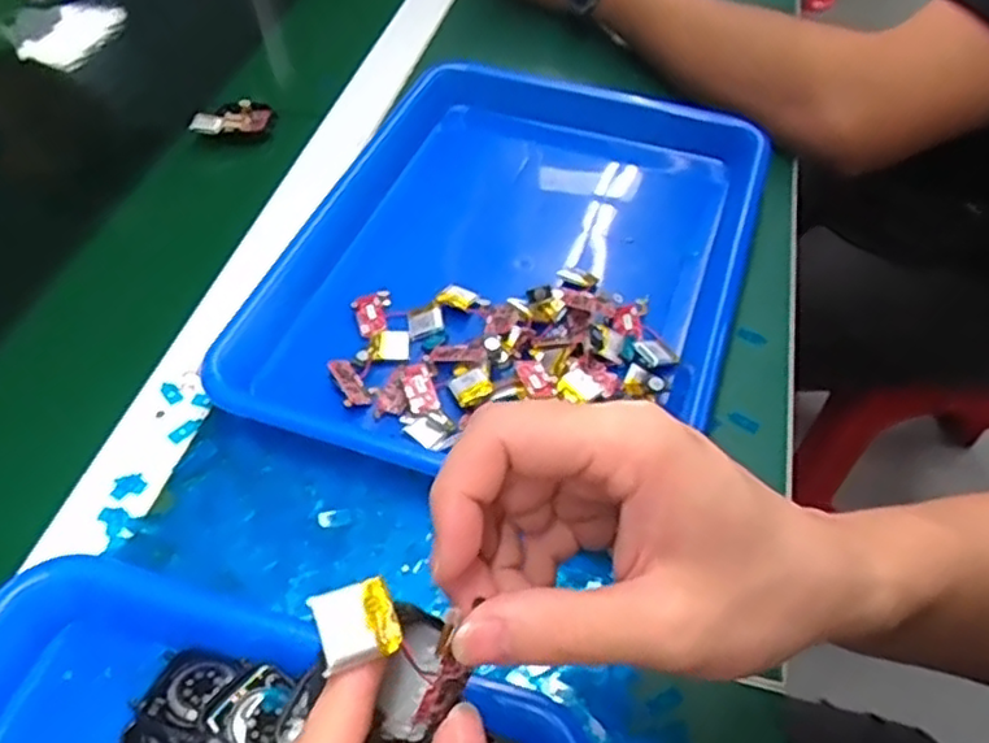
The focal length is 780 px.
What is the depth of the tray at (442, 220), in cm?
48.3
